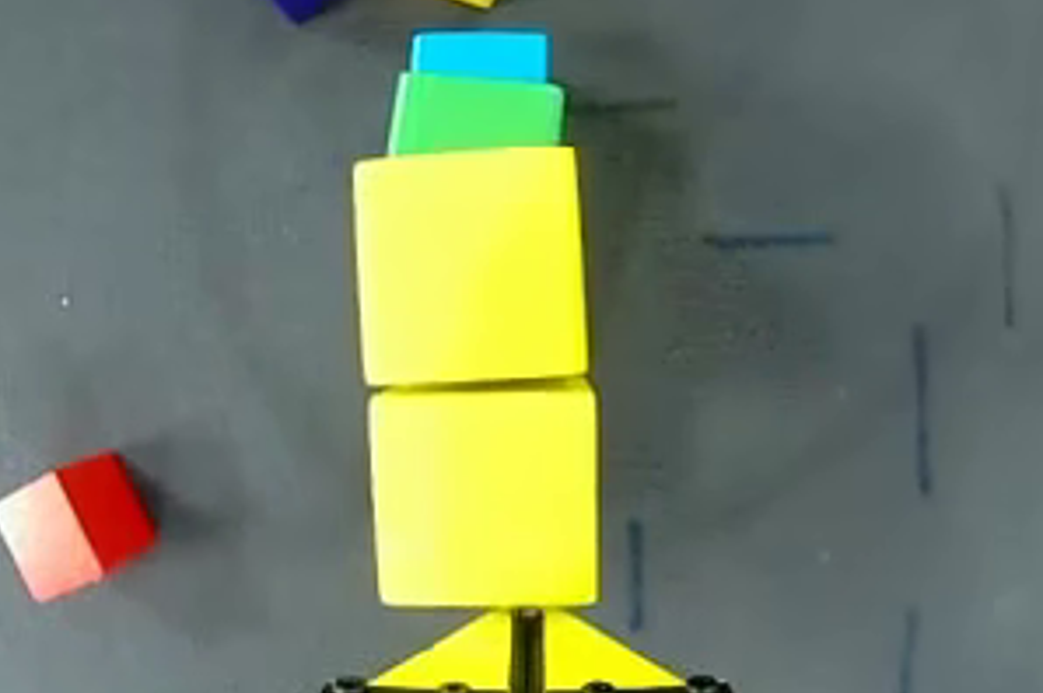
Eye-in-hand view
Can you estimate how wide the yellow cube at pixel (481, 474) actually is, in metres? 0.030
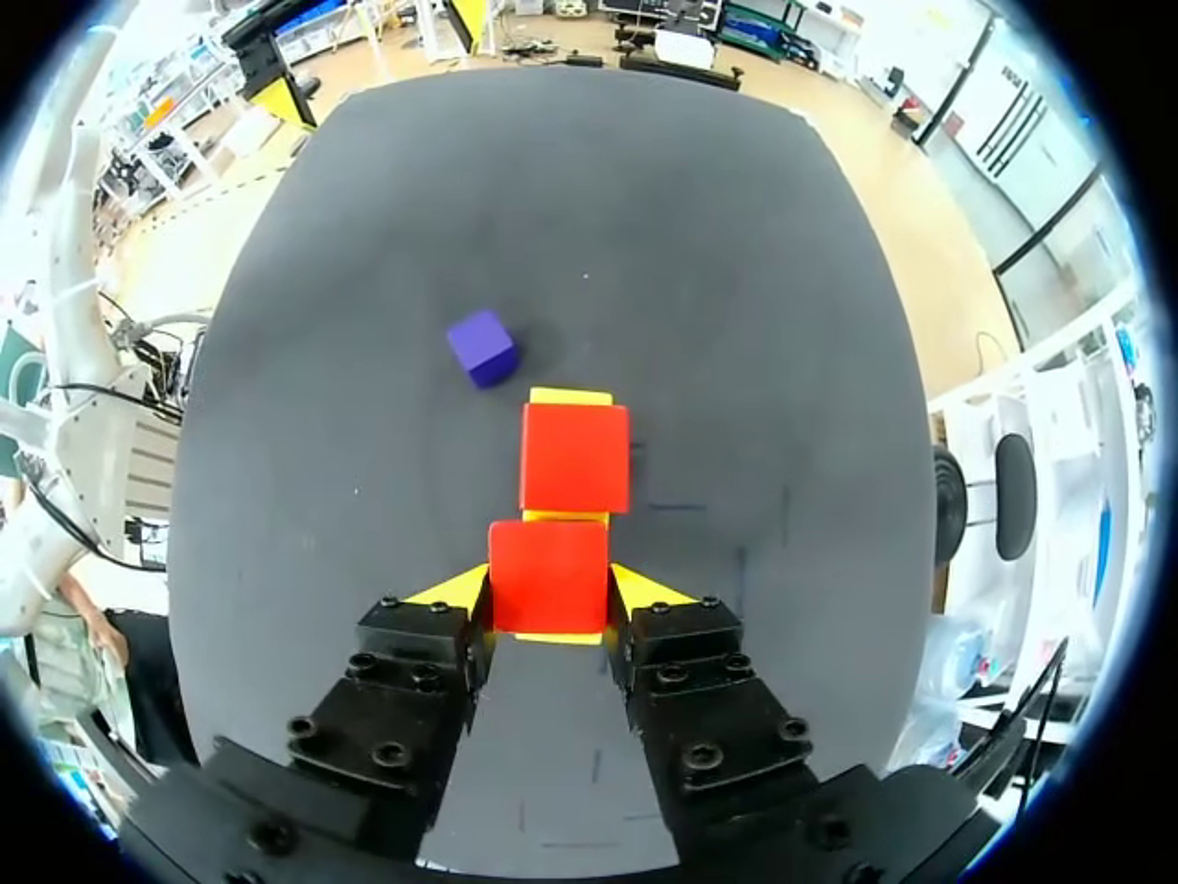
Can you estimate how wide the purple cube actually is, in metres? 0.031
